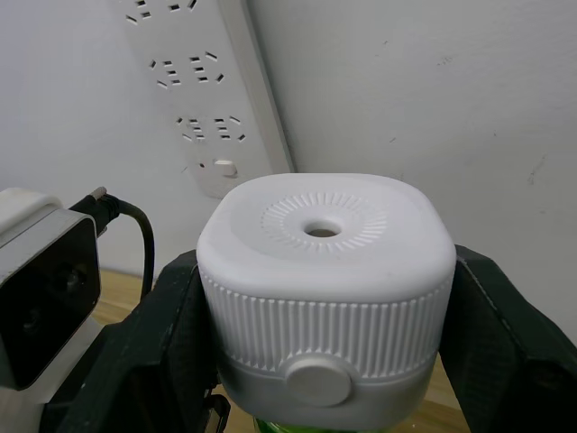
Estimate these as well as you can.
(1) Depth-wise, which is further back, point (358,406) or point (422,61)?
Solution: I think point (422,61).
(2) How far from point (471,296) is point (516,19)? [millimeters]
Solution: My estimate is 163 mm.
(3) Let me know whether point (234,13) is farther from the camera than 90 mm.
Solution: yes
